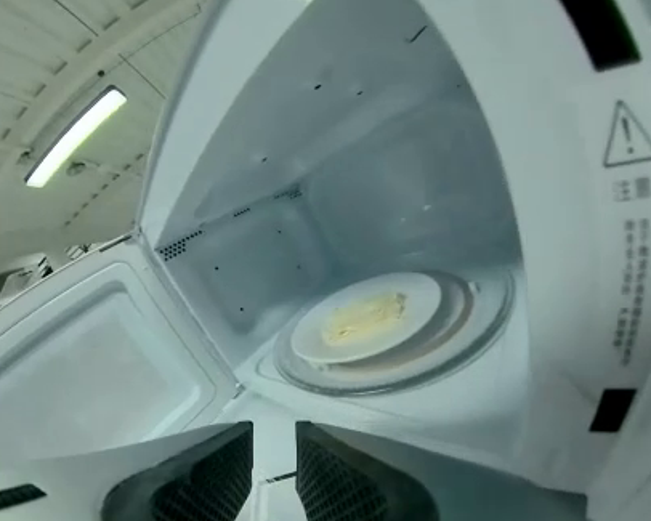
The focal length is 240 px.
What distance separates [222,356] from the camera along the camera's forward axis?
24.9 centimetres

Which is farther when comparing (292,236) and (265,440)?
(292,236)

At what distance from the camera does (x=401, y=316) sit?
193 millimetres

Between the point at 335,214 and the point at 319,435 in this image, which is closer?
the point at 319,435

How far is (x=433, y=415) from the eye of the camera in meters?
0.115

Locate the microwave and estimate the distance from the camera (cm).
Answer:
(400, 169), 32.2 cm

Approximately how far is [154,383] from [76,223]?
4.707 metres

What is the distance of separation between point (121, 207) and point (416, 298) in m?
4.764

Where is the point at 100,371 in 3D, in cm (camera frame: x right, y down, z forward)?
(-21.8, 10.0, 15.7)

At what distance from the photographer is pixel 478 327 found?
15.3 centimetres

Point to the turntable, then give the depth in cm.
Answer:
(473, 334), 15.0 cm

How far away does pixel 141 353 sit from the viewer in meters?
0.195

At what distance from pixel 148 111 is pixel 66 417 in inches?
127.73

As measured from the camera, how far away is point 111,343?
17.4cm

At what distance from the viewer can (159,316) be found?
21.3cm

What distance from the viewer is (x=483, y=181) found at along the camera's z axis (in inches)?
10.62

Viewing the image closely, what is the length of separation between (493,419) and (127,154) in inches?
153.70

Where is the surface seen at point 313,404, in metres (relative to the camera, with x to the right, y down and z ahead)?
(-0.007, 0.118, 0.178)

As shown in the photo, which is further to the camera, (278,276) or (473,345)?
(278,276)
